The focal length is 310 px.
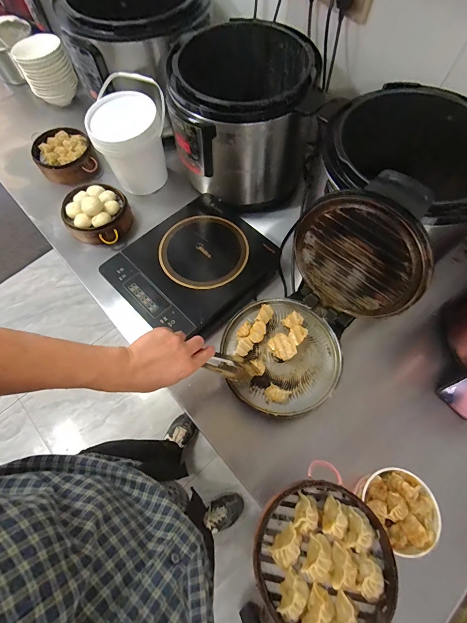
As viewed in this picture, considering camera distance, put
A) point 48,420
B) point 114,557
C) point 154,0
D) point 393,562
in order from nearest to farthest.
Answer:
point 114,557 → point 393,562 → point 154,0 → point 48,420

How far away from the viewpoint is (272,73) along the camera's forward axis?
0.801m

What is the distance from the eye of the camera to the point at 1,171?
1354mm

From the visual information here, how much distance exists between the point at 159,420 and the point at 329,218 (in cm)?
121.7

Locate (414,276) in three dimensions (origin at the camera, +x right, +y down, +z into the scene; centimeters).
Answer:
(29.0, -5.5, 48.8)

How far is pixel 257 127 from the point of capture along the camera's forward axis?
67.4cm

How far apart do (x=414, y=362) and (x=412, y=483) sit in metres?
0.420

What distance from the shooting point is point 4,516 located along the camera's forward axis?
0.226 meters

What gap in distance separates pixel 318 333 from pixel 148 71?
81.7 cm

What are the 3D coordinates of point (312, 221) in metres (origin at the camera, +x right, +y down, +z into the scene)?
(0.145, -0.165, 0.561)

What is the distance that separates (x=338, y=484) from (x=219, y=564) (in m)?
1.053

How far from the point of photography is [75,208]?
79.4 cm

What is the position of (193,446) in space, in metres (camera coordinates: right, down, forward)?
(-0.173, 0.585, 1.324)

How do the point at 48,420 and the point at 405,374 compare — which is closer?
the point at 405,374

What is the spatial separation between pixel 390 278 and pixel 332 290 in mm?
126

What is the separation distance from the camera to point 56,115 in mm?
1187

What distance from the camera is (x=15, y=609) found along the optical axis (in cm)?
18.7

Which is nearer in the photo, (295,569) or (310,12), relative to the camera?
(295,569)

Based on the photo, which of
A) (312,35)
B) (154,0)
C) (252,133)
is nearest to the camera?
(252,133)

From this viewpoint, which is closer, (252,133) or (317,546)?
(317,546)

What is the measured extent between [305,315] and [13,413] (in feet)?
4.882

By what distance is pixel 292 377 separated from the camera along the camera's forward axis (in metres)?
0.622

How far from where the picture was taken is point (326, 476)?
0.417m
